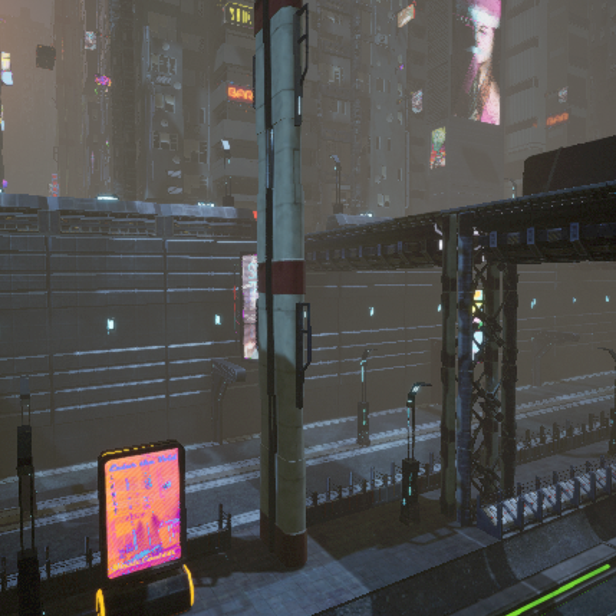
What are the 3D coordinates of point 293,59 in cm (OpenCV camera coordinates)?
(-53, -784, 1440)

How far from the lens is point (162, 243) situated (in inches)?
975

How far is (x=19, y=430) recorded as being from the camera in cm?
1151

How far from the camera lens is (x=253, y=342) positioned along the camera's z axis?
1110 inches

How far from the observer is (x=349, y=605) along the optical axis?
14160mm

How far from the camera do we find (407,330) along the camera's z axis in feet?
115

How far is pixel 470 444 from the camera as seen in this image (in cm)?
1847

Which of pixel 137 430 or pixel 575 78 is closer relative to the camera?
pixel 137 430

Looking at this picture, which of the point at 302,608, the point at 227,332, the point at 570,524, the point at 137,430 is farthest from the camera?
the point at 227,332

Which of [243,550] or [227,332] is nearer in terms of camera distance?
[243,550]

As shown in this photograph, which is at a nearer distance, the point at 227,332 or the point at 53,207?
the point at 53,207

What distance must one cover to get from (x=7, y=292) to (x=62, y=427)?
743 cm

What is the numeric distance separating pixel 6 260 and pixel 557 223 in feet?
75.2

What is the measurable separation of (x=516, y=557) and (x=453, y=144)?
148ft

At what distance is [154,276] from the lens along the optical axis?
968 inches

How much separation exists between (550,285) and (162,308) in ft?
116

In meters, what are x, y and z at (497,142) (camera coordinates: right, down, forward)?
(21.82, -19.51, 57.03)

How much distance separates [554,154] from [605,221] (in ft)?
25.1

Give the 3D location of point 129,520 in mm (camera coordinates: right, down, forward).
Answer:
(-7227, 8538, 17860)

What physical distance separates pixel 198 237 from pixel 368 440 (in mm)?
15521

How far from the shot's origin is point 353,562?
52.7 feet

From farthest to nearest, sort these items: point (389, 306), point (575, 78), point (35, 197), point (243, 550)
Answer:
1. point (575, 78)
2. point (389, 306)
3. point (35, 197)
4. point (243, 550)

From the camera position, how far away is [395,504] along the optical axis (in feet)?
66.5
